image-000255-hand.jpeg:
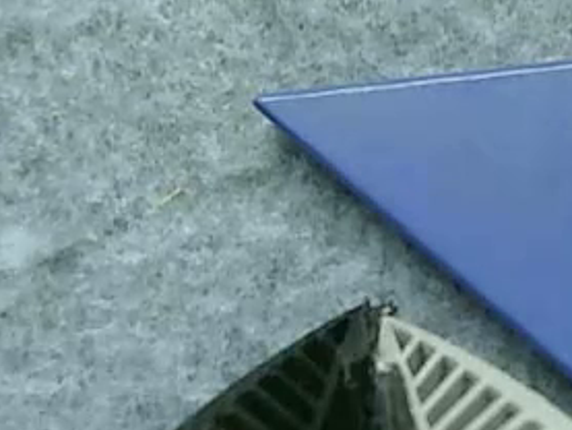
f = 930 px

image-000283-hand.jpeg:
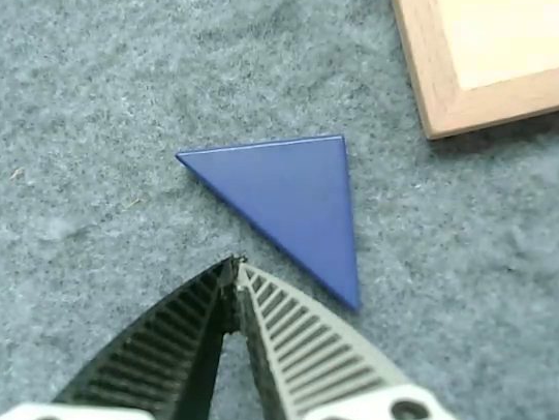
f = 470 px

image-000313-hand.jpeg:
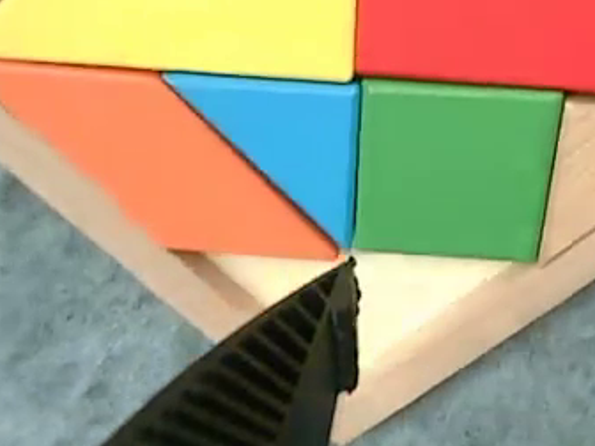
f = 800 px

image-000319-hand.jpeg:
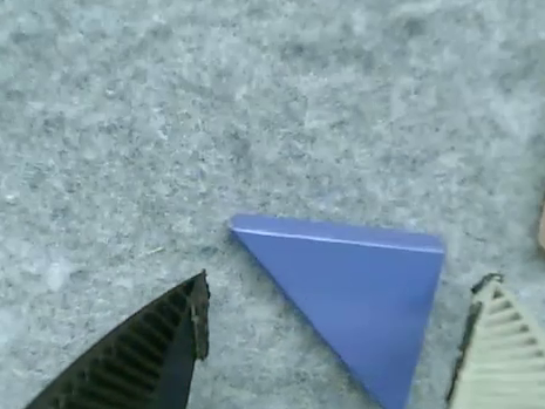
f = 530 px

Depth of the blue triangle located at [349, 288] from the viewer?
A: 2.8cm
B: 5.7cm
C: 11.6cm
C
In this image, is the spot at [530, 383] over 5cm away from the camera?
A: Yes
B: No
A
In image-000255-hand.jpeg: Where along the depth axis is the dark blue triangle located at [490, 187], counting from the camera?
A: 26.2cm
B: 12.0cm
B
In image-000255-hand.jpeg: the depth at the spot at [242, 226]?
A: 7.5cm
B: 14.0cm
B
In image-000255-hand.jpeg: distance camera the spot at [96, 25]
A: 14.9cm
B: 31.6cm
A
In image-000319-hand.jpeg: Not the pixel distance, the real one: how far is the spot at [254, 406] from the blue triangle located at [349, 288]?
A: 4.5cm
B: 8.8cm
A
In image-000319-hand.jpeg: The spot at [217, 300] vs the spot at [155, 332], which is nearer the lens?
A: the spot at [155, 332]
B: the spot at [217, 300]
A
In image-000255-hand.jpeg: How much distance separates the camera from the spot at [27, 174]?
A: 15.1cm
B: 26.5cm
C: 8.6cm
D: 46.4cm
A
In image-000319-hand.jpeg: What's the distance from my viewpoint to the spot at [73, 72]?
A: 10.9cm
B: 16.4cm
A
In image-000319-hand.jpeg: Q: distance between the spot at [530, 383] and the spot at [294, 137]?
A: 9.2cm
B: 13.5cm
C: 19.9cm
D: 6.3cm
D
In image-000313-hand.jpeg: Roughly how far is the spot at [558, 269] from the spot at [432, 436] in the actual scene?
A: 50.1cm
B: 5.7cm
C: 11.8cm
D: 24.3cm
B
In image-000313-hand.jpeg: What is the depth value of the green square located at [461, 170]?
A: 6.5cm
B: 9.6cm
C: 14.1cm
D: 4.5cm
C
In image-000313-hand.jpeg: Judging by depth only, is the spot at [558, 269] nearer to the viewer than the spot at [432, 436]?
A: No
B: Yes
B
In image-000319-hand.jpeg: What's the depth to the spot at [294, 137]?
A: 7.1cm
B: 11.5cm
B
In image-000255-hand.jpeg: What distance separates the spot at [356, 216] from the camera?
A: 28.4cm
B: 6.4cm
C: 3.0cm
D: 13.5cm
D
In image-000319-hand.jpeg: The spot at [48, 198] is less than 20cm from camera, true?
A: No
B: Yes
B
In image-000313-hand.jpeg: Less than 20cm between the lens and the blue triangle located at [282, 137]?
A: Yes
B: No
A
